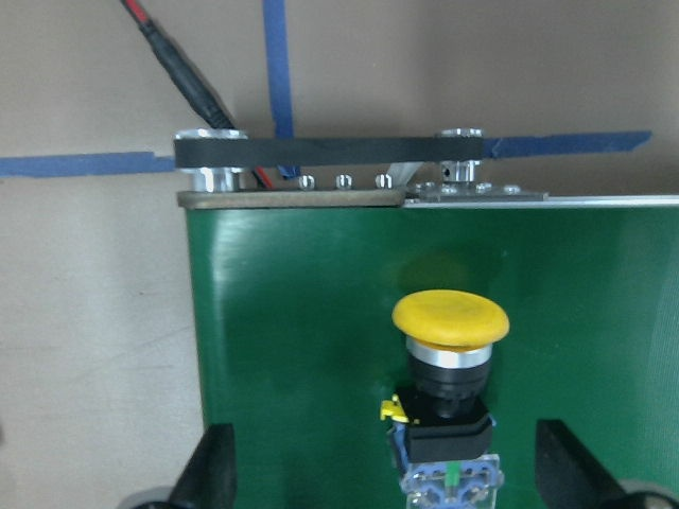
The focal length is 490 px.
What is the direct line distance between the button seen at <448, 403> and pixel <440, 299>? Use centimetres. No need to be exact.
4 cm

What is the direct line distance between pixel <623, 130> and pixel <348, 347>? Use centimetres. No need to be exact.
18 cm

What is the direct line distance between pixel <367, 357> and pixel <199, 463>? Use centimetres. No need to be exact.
8 cm

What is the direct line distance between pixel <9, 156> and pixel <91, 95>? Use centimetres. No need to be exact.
5 cm

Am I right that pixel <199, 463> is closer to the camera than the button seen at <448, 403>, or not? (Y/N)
Y

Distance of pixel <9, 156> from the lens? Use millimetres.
Approximately 230 mm.

